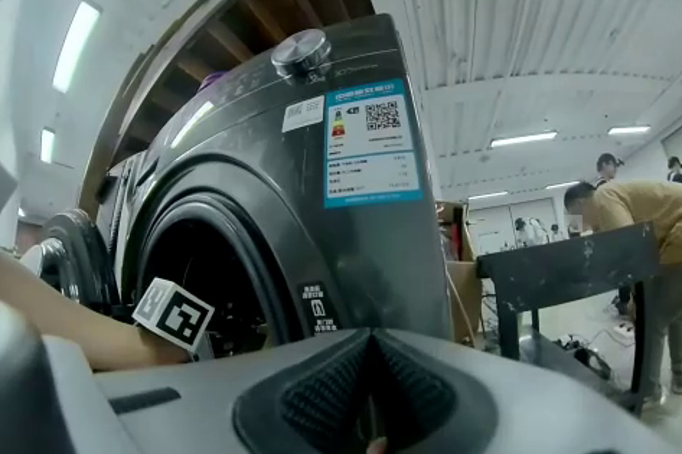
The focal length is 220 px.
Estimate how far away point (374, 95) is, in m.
0.166
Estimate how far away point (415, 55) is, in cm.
177.7
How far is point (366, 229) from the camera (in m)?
0.144
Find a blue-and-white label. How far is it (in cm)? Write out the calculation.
Pixel: (371, 141)
Edges: (325, 147), (412, 138)
Apparent size = sqrt((412 - 325)**2 + (147 - 138)**2) = 87 px
Actual size ~ 6.6 cm
Depth = focal length * actual size / apparent size = 220 * 6.6 / 87 = 16.7 cm
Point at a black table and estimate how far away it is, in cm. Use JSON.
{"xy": [567, 270], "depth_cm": 41.0}
